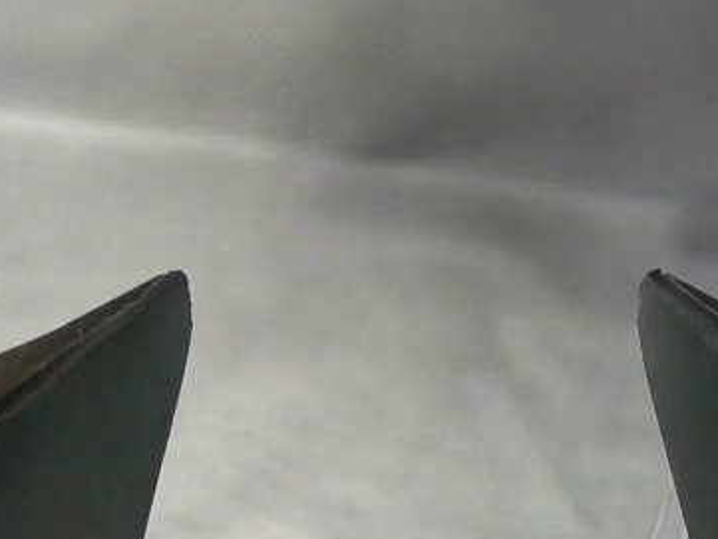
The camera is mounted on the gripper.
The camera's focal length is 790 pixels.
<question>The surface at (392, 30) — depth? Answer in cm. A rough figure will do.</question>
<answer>15 centimetres</answer>
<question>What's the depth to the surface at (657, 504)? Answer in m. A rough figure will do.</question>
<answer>0.20 metres</answer>
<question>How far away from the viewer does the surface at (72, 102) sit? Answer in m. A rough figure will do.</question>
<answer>0.18 metres</answer>
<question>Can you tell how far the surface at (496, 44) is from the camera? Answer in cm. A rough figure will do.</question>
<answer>15 centimetres</answer>
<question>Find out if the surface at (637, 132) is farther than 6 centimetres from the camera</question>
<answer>yes</answer>
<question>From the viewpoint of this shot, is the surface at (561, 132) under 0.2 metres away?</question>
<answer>yes</answer>
